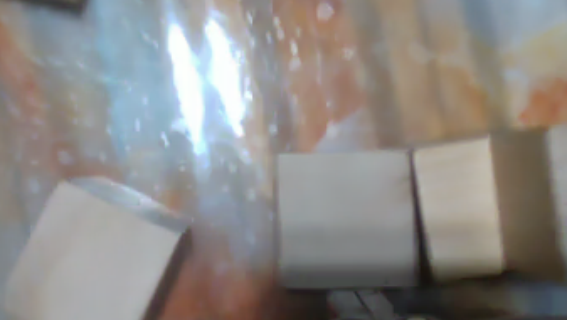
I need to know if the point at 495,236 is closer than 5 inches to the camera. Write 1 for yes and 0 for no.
0
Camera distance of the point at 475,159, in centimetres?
The point at 475,159 lies at roughly 27.6 centimetres from the camera.
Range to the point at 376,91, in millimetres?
The depth of the point at 376,91 is 324 millimetres.
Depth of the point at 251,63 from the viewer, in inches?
Along the camera's viewing axis, the point at 251,63 is 12.7 inches out.
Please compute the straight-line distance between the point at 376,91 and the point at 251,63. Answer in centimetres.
The real-world distance between the point at 376,91 and the point at 251,63 is approximately 5.4 centimetres.
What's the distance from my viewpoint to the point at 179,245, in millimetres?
The depth of the point at 179,245 is 285 millimetres.
